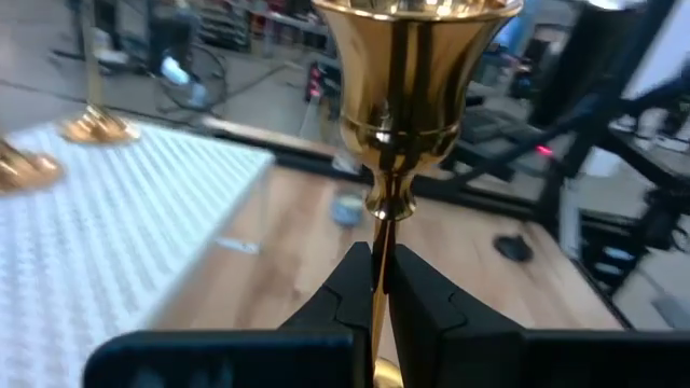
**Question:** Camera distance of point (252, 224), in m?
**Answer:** 0.539 m

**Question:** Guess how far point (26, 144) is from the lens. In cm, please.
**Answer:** 33.1 cm

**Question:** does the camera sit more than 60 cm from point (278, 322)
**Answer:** no

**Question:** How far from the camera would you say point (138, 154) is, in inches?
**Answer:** 14.4 in

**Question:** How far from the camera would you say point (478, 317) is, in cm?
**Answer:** 6.2 cm

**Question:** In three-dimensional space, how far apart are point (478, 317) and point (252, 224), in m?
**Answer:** 0.508 m

